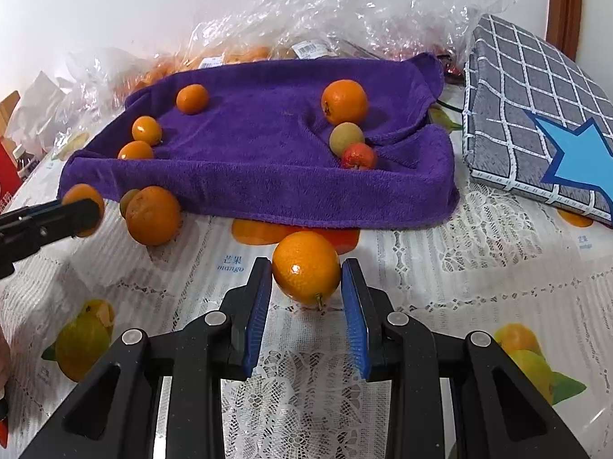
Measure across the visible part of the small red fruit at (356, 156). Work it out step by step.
Actual size ≈ 2.2 cm
Edges: (341, 156), (376, 156)
Size in pixels = 376 - 341 = 35 px
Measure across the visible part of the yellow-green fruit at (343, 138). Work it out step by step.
Actual size ≈ 2.6 cm
Edges: (330, 147), (359, 128)
Size in pixels = sqrt((359 - 330)^2 + (147 - 128)^2) = 35 px
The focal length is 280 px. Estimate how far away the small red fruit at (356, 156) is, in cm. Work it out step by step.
Distance = focal length * actual size / size in pixels = 280 * 2.2 / 35 = 17.6 cm
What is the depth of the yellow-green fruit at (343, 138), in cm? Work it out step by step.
Distance = focal length * actual size / size in pixels = 280 * 2.6 / 35 = 20.8 cm
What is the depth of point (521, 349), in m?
0.095
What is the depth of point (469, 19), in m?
0.233
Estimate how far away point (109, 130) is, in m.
0.255
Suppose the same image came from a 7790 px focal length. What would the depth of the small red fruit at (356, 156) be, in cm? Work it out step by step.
Distance = focal length * actual size / size in pixels = 7790 * 2.2 / 35 = 489.7 cm
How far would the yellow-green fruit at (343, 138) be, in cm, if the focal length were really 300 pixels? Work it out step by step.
Distance = focal length * actual size / size in pixels = 300 * 2.6 / 35 = 22.3 cm
